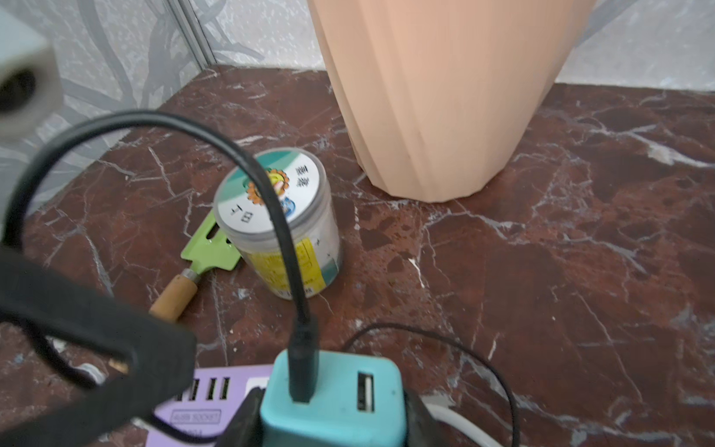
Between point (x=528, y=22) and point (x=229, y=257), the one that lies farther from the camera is point (x=229, y=257).
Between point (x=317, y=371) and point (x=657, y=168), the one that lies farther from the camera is point (x=657, y=168).
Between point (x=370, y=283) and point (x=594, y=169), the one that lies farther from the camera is point (x=594, y=169).
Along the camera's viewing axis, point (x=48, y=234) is 33.4 cm out.
